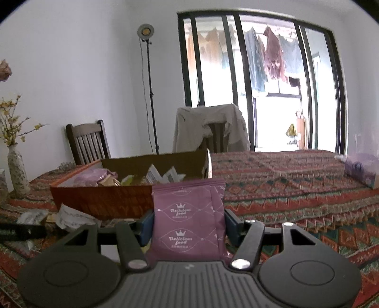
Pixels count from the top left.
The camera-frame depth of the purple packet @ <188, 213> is 0.13 m.
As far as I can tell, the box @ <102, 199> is 0.27 m from the camera.
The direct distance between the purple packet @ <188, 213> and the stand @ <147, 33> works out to 1.95 m.
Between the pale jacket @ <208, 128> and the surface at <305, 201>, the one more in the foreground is the surface at <305, 201>.
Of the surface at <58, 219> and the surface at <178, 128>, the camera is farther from the surface at <178, 128>.
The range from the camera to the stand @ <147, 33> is 1.36 m.
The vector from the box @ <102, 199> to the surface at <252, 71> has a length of 2.61 m.
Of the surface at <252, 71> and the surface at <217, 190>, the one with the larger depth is the surface at <252, 71>.
